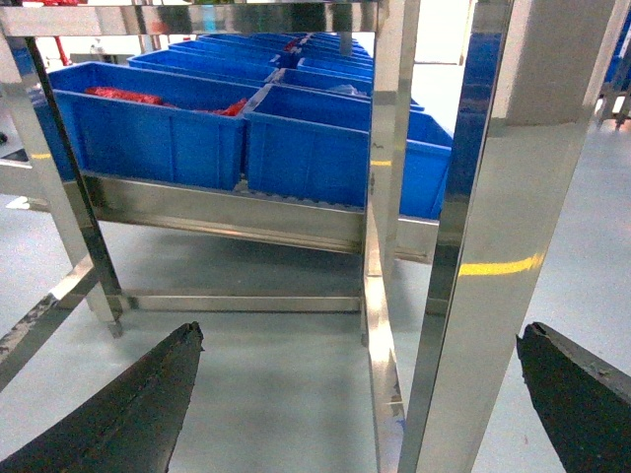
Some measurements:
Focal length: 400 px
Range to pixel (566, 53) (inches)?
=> About 5.3 inches
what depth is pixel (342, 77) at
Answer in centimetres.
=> About 145.3 centimetres
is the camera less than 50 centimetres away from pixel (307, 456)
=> Nope
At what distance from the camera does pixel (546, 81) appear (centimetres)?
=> About 13.9 centimetres
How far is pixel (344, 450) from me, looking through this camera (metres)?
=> About 0.676 metres
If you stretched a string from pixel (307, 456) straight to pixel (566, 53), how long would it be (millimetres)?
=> About 689 millimetres
